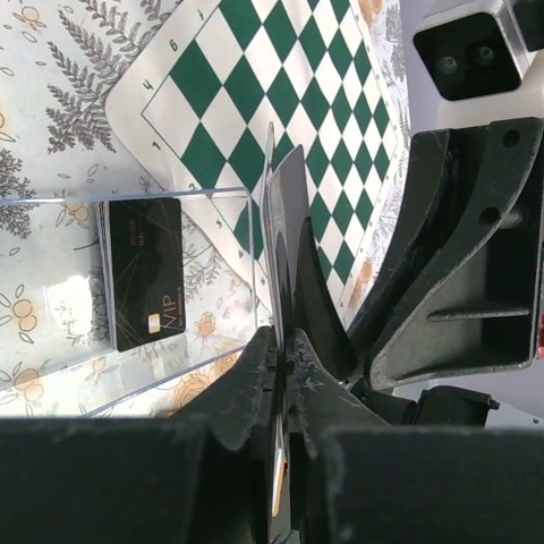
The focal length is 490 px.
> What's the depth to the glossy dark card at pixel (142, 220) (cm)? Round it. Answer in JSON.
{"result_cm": 28}
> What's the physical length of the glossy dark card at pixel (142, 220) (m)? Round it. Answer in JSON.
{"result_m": 0.08}
